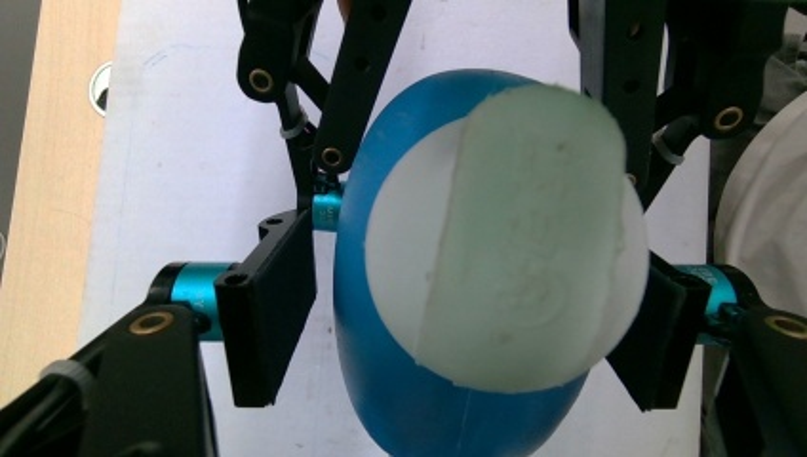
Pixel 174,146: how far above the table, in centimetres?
0.0 centimeters
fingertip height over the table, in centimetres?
22.0 centimeters
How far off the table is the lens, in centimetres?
33.4 centimeters
